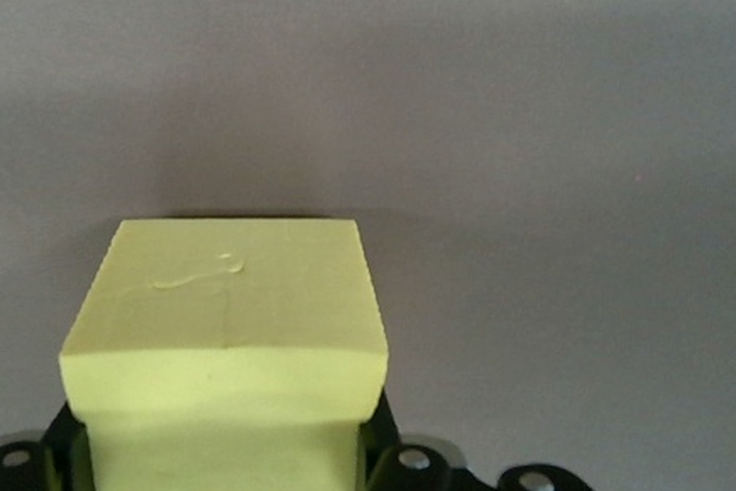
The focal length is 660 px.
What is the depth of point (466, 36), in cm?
17.6
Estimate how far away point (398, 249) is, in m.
0.19
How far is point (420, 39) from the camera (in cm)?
17.6
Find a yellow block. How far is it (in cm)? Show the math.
Pixel: (224, 354)
Edges: (68, 396), (378, 396)
Span in the image = 378 - 68 = 310 px
True span: about 6.1 cm
Depth = focal length * true span / span in the image = 660 * 6.1 / 310 = 13.0 cm
